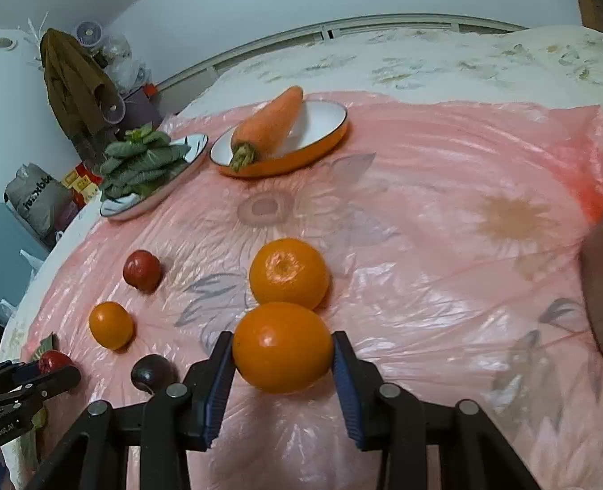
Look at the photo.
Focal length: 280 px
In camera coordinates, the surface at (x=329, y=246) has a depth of 7in.
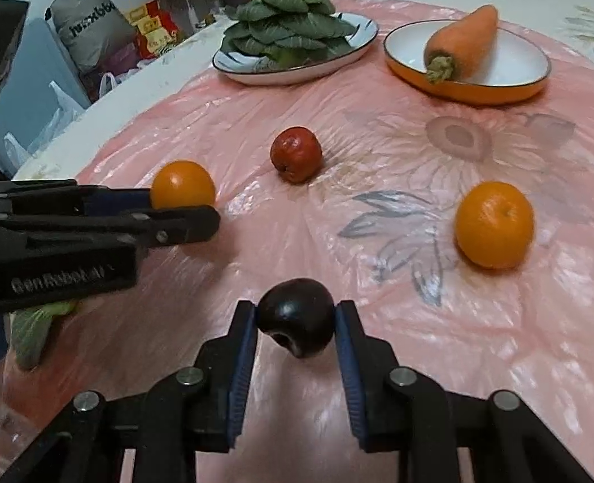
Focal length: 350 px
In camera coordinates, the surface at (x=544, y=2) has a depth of 15in.
